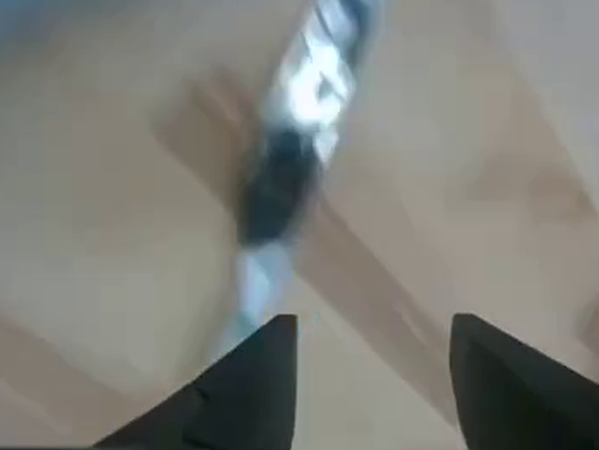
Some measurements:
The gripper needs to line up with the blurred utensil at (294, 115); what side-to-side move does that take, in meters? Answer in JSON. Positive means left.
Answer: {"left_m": 0.017}
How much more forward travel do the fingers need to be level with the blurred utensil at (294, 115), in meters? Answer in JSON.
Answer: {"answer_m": 0.048}
